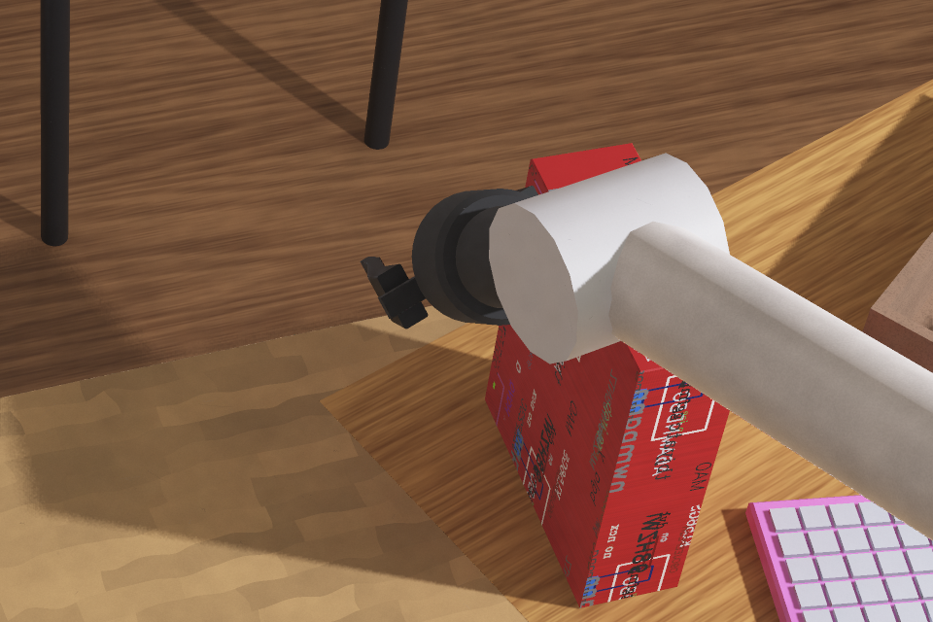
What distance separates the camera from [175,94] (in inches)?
110.77

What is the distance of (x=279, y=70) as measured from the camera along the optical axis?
2.861m

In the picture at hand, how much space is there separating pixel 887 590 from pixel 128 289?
126.3 cm

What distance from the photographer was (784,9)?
119.75 inches

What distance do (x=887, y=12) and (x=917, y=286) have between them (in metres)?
1.478

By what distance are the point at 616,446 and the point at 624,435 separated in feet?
0.048

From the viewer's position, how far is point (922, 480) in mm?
878

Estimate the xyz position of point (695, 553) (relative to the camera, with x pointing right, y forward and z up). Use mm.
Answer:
(137, 1530, -145)

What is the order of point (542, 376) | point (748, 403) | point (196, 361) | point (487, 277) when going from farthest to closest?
1. point (196, 361)
2. point (542, 376)
3. point (487, 277)
4. point (748, 403)

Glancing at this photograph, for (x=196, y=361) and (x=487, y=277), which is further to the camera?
(x=196, y=361)

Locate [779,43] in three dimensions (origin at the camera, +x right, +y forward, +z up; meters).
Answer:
(0.368, 2.998, 0.315)

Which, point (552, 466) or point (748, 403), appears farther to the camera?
point (552, 466)

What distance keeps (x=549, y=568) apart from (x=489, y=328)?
7.54 inches

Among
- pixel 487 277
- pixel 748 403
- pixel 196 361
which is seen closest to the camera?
pixel 748 403

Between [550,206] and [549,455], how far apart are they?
0.519 meters

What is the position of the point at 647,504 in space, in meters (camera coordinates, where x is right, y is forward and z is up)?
(0.102, 1.434, -0.109)

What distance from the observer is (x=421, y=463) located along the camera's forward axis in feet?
5.092

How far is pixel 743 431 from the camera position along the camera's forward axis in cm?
160.1

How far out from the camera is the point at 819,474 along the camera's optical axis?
158.4 cm

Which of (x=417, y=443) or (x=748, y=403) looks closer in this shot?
(x=748, y=403)

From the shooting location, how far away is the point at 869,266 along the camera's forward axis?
5.627 ft

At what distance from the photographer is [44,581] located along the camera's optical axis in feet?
4.788

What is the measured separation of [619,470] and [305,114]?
147.3cm
